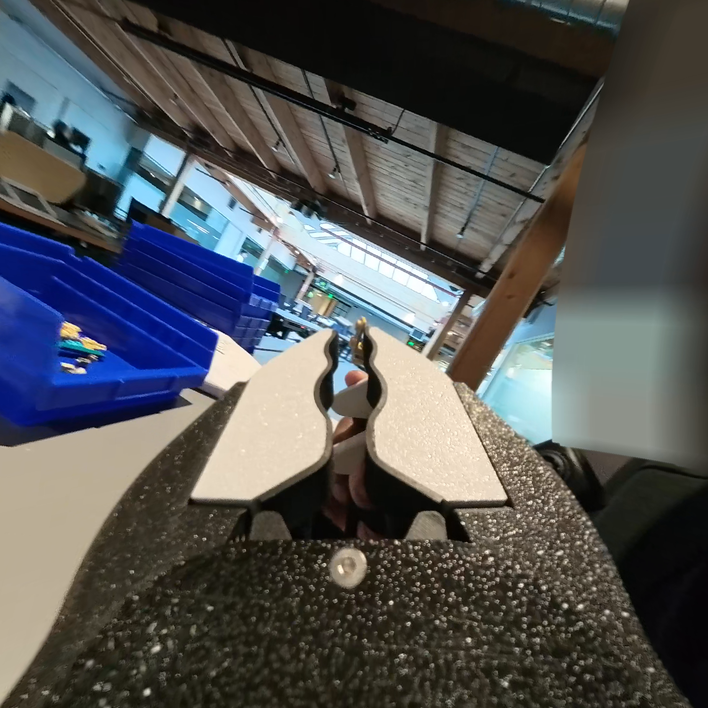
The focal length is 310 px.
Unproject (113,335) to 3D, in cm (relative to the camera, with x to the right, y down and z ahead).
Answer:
(-34.6, -2.6, 44.4)

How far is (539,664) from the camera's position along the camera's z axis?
3.9cm

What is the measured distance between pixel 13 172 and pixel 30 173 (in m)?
0.055

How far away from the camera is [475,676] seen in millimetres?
38

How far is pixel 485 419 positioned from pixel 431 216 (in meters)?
5.449

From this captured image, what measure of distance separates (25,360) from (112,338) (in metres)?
0.229

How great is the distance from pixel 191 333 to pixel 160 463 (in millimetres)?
420

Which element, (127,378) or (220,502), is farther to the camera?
(127,378)

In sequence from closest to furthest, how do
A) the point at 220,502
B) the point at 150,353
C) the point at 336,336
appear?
the point at 220,502
the point at 336,336
the point at 150,353

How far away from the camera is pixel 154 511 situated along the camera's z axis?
0.196ft

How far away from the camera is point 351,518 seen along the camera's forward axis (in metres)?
0.193

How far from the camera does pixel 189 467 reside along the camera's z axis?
0.225ft

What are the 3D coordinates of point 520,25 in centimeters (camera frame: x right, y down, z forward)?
(90.8, -178.5, 170.5)

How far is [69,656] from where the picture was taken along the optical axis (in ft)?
0.139

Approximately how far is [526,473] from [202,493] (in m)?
0.070

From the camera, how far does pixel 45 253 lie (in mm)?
439

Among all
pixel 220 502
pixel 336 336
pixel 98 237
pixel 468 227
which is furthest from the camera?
pixel 468 227

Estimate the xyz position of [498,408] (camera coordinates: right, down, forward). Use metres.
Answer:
(2.153, 0.825, 4.581)

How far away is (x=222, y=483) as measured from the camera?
6.5cm

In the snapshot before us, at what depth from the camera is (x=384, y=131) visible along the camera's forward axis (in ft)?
10.850

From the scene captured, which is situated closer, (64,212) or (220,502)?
(220,502)

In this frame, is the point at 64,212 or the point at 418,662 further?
the point at 64,212

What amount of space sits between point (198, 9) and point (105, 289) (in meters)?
3.084
